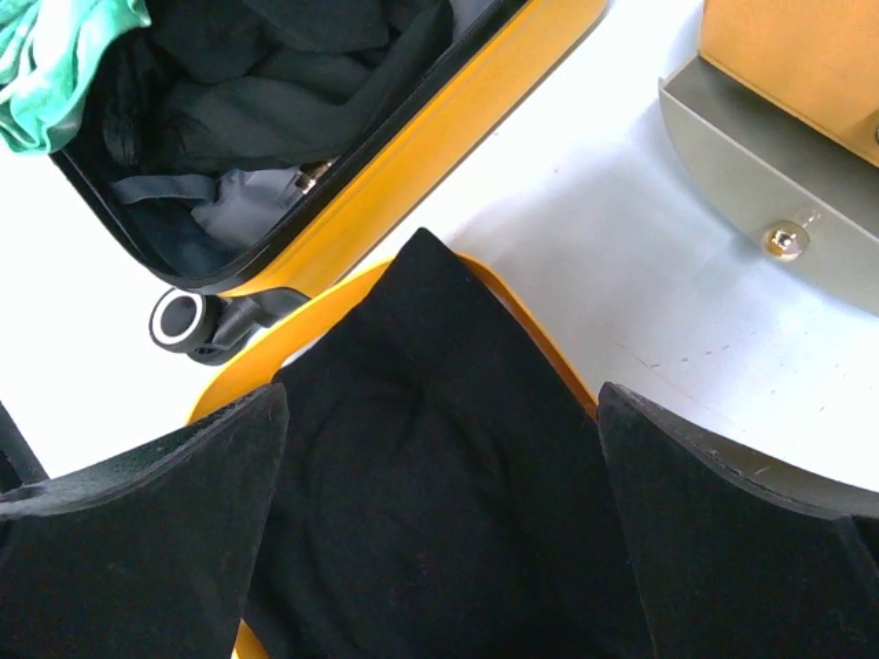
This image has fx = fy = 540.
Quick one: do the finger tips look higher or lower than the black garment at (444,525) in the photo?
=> higher
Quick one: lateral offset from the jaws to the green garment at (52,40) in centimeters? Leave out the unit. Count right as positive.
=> -21.7
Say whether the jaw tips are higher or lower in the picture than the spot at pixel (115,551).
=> higher
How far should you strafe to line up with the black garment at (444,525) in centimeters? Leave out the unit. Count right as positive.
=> 0.1
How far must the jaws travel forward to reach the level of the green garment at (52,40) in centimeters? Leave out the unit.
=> 22.9
